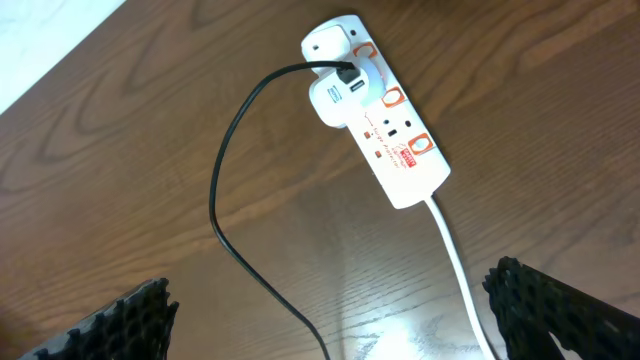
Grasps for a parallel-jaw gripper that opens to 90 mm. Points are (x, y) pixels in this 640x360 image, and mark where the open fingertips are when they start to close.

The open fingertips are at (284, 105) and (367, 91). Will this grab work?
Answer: No

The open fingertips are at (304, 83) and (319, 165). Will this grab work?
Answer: No

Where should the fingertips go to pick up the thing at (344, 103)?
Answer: [[314, 57], [334, 140]]

